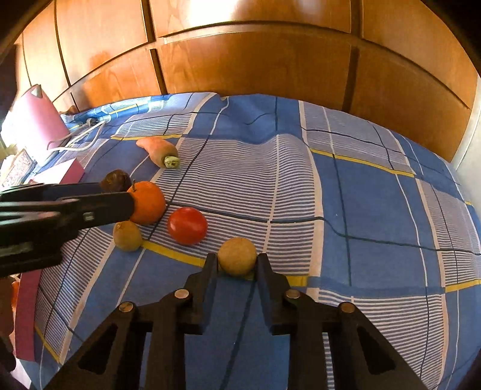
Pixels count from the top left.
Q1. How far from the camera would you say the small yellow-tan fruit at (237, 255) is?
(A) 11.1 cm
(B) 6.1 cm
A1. (A) 11.1 cm

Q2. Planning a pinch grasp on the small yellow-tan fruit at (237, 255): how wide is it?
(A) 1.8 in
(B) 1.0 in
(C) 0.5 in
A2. (B) 1.0 in

